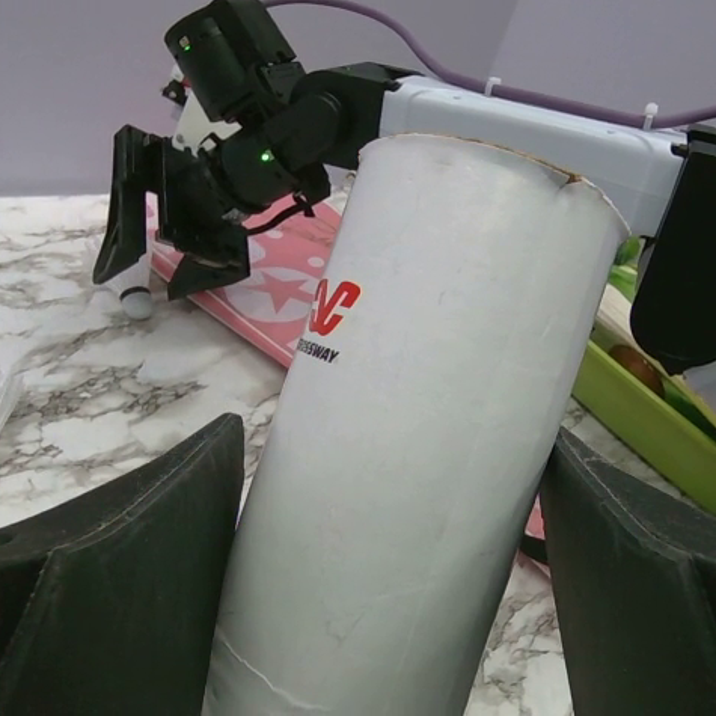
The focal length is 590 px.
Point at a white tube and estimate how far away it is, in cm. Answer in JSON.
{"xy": [436, 365], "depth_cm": 10.7}
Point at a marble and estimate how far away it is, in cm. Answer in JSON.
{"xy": [14, 297], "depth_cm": 51.2}
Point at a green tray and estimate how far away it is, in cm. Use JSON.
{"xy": [663, 437], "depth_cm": 58.7}
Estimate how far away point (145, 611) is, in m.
0.091
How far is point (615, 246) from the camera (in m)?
0.122
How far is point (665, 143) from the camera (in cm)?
32.0
